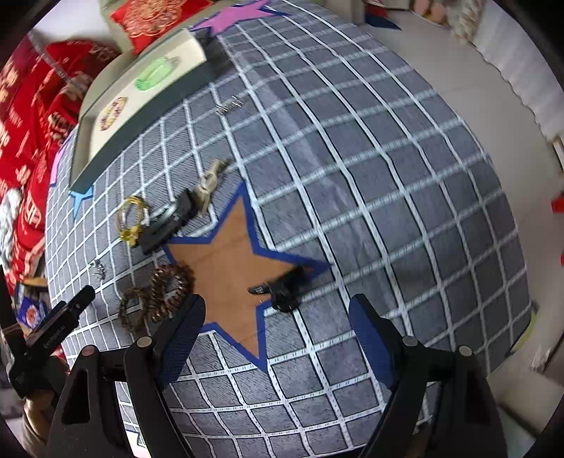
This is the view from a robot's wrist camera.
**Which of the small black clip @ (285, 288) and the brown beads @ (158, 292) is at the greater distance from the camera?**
the brown beads

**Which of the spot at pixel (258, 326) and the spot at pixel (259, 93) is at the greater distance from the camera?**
the spot at pixel (259, 93)

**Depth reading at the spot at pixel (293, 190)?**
17.2cm

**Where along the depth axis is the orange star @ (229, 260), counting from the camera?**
17.7cm

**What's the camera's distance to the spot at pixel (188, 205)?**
18.1cm

